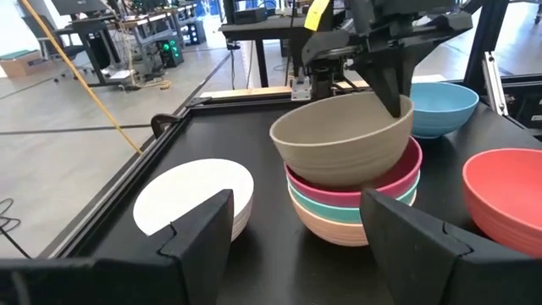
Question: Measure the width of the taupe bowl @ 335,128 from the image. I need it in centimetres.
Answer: 12.7cm

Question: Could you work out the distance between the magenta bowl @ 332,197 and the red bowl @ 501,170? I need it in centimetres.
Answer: 25.5cm

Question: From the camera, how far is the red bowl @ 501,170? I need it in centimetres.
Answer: 35.0cm

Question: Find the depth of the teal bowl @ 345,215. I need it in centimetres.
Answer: 26.7cm

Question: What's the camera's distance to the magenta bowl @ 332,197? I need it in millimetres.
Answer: 262mm

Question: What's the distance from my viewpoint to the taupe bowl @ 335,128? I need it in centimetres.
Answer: 37.0cm

